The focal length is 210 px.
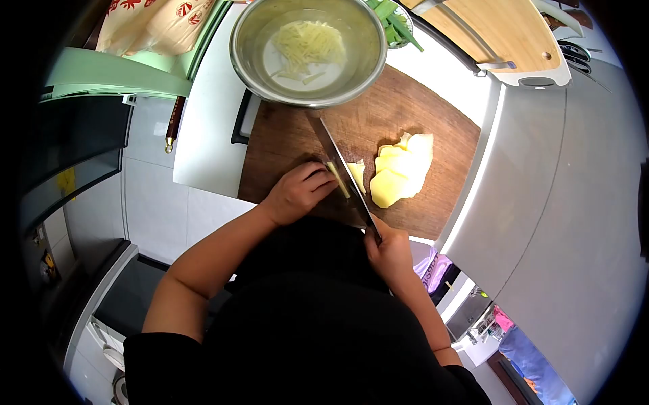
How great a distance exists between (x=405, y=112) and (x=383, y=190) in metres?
0.146

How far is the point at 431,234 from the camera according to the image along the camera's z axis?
45.3cm

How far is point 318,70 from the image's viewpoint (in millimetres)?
259

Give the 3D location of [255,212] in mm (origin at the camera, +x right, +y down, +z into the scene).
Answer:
(-125, 4, 301)

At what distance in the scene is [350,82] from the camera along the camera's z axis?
0.255 metres

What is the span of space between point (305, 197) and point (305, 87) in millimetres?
166

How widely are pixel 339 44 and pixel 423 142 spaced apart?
21.1cm

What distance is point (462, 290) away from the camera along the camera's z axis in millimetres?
1438

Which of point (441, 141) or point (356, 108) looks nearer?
point (356, 108)

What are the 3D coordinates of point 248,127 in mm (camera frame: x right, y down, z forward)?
(-148, -136, 302)

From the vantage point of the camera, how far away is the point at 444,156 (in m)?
0.375

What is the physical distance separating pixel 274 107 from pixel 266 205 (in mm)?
150

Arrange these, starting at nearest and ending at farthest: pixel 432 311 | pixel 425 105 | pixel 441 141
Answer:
pixel 432 311 → pixel 425 105 → pixel 441 141

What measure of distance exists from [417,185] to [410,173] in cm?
3.3

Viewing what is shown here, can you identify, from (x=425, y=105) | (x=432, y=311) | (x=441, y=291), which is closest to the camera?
(x=432, y=311)

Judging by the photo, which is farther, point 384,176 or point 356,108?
point 384,176

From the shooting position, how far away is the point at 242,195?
317 mm

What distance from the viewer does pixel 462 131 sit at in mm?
364

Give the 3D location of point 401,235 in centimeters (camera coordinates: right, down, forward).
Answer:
(8.8, 3.6, 27.7)

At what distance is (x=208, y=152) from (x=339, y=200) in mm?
243

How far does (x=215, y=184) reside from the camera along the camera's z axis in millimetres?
307

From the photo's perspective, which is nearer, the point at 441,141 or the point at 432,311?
the point at 432,311

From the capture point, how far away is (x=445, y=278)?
771mm
